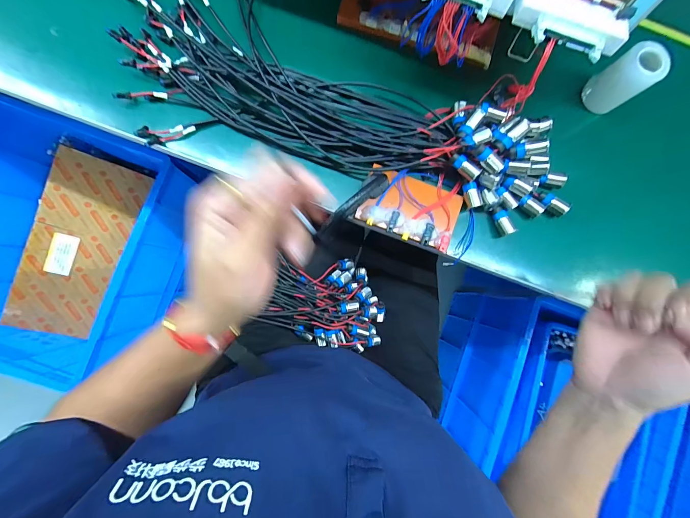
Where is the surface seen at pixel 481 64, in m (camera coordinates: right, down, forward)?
(0.174, -0.248, 0.372)

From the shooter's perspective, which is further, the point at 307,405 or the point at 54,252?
the point at 54,252

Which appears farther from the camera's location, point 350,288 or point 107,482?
point 350,288

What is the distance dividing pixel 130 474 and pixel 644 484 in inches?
39.86

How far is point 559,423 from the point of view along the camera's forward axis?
29.7cm

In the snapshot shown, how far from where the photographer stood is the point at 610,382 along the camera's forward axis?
0.264 m

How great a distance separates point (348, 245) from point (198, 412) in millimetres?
341

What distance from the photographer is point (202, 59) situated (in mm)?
340

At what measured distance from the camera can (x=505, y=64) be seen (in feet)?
1.226

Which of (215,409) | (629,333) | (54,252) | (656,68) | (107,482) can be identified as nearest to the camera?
(107,482)

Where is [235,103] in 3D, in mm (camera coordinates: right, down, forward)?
(-130, -185, 348)

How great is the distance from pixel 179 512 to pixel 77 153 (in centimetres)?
86.5

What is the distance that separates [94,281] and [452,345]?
41.14 inches

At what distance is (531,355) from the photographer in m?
0.670

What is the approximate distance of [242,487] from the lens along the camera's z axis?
6.73 inches

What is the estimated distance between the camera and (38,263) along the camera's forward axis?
0.709 meters

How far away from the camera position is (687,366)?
23.2cm

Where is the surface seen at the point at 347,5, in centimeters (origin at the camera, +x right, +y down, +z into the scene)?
(0.3, -31.1, 35.8)

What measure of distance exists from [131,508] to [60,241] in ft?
2.734

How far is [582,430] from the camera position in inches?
11.11

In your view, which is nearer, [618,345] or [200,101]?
[618,345]

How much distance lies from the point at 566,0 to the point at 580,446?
420 millimetres

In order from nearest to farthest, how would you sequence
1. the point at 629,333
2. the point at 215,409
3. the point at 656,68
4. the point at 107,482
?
the point at 107,482
the point at 215,409
the point at 629,333
the point at 656,68
